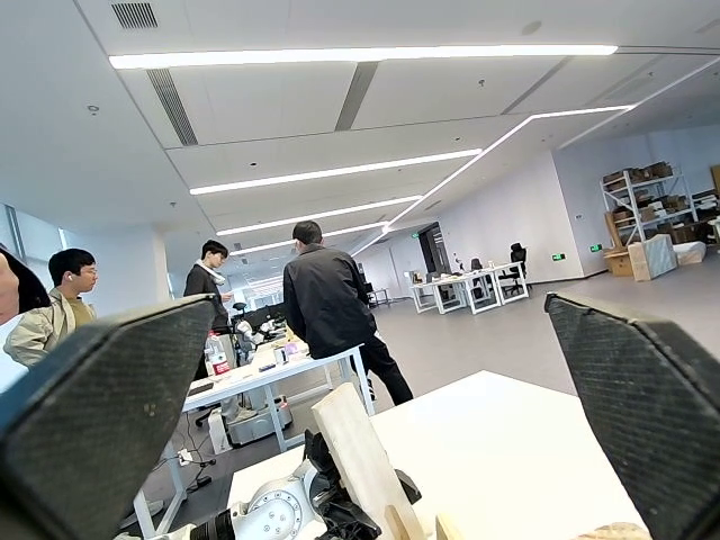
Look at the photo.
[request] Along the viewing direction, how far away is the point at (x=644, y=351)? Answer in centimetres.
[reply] 6.1 cm
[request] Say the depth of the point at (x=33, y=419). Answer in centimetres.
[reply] 4.4 cm
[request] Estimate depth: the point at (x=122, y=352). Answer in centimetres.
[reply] 6.0 cm
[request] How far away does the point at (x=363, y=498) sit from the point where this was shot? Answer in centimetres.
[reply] 26.4 cm
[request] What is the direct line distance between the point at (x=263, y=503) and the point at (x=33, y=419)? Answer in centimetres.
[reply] 38.1 cm
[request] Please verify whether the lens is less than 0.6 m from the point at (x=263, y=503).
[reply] yep
